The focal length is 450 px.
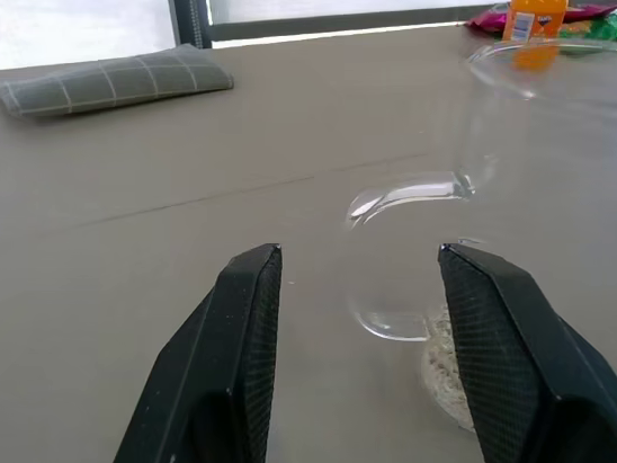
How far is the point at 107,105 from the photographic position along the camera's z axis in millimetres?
397

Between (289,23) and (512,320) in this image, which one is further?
(289,23)

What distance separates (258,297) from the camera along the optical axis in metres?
0.072

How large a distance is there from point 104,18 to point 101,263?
636 millimetres

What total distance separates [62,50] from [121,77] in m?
0.406

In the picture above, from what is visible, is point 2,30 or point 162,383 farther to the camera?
point 2,30

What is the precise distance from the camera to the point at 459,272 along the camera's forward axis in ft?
0.294

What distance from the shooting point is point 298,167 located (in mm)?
319

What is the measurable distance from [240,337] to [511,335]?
40mm

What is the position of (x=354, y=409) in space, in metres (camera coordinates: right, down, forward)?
(0.016, 0.063, 0.157)

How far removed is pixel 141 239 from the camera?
25.2 centimetres

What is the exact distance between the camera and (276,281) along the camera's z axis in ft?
0.310

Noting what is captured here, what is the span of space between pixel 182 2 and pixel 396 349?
742 millimetres

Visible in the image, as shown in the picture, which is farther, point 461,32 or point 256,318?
point 461,32

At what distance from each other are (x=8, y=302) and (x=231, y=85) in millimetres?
316

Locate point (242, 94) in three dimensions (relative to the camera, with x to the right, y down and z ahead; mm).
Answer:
(-68, -143, 459)

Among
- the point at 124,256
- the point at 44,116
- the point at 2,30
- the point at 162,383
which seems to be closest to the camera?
the point at 162,383

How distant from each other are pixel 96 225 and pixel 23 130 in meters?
0.198

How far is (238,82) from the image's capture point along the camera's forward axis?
0.489 m

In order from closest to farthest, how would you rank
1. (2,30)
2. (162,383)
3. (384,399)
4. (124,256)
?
(162,383), (384,399), (124,256), (2,30)

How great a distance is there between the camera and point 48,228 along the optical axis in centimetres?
26.5

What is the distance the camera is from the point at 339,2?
80.1 centimetres

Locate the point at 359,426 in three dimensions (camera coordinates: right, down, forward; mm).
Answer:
(17, 66, 149)
